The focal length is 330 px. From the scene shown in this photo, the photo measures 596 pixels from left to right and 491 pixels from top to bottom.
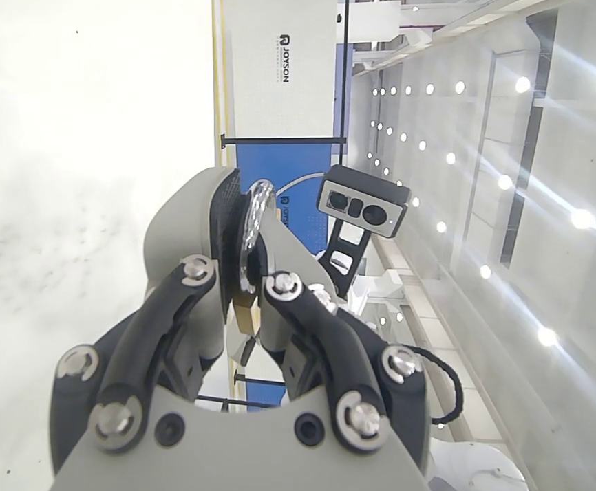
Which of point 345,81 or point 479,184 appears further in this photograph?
point 479,184

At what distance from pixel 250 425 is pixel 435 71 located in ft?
22.771

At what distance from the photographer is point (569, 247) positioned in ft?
13.476

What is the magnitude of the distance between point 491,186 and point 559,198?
38.48 inches

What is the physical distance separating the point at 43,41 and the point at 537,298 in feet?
18.004

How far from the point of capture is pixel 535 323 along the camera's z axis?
4.617 m

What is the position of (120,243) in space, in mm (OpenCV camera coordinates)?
(-180, -1, 316)

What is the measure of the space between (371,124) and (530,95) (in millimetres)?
3210

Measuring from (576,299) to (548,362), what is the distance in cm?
90.0

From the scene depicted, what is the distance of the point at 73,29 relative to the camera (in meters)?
0.207

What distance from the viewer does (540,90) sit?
408.9 centimetres

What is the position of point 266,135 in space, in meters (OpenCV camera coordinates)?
(-0.263, -0.958, 2.776)

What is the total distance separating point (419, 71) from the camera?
20.343 feet

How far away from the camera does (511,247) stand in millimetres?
4889

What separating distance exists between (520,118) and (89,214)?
540.5 centimetres

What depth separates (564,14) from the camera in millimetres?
3600

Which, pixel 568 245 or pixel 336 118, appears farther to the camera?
pixel 568 245

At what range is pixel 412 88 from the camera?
6.420 meters

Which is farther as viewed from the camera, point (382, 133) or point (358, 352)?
point (382, 133)

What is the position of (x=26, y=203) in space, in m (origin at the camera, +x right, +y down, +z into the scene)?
(-0.179, -0.025, 0.189)

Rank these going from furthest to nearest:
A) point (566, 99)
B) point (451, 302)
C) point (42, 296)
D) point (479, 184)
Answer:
1. point (451, 302)
2. point (479, 184)
3. point (566, 99)
4. point (42, 296)

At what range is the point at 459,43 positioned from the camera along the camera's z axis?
16.969 ft

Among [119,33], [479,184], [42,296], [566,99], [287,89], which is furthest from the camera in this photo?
[479,184]
